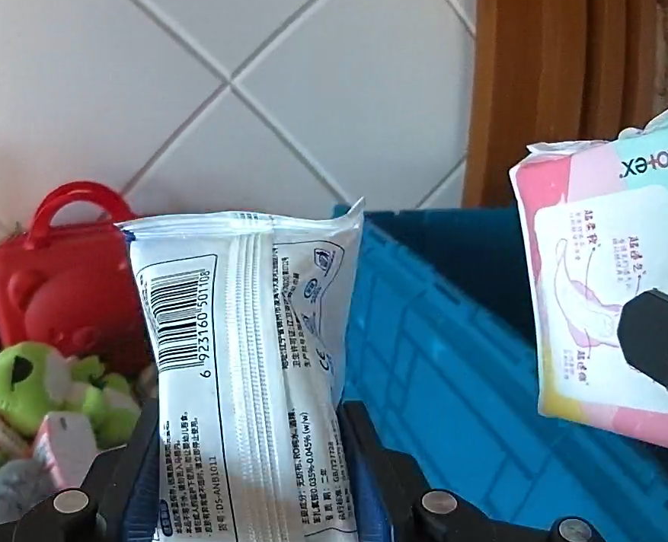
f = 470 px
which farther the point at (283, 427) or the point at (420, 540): The point at (283, 427).
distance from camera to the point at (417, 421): 35.5 centimetres.
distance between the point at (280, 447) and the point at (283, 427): 0.4 centimetres.
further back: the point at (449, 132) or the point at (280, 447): The point at (449, 132).
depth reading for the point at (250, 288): 10.5 centimetres.
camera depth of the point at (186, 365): 9.7 centimetres.
